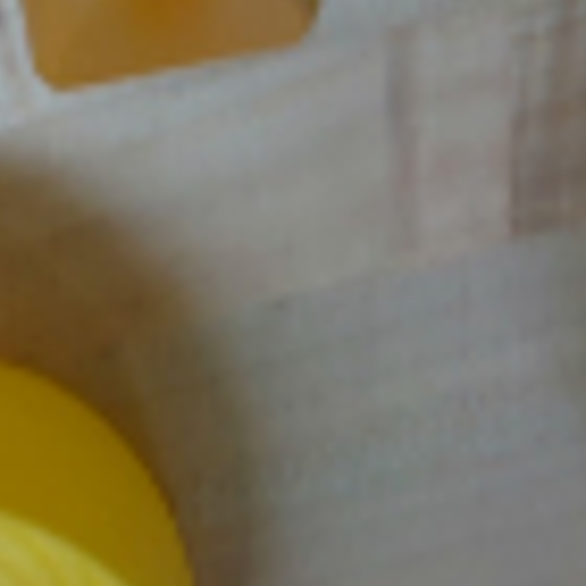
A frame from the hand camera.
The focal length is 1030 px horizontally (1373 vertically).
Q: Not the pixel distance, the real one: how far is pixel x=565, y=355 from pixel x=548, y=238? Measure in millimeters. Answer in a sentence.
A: The actual distance between pixel x=565, y=355 and pixel x=548, y=238 is close to 20 mm.
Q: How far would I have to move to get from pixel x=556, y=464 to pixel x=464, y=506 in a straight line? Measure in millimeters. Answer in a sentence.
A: The distance separating pixel x=556, y=464 and pixel x=464, y=506 is roughly 19 mm.
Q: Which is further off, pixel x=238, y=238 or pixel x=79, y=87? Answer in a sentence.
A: Between pixel x=238, y=238 and pixel x=79, y=87, the object deeper in the scene is pixel x=238, y=238.
